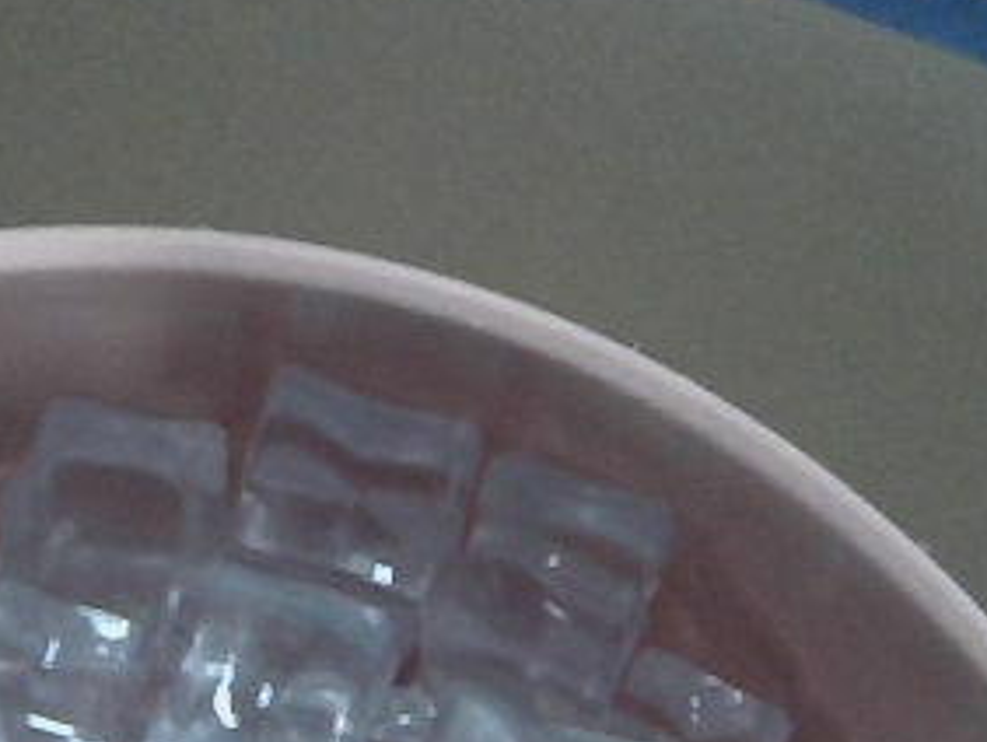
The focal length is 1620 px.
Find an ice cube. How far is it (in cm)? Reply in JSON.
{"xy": [358, 481], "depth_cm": 17.6}
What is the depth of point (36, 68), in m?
0.235
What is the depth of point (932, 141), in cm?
23.9
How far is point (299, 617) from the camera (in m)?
0.171
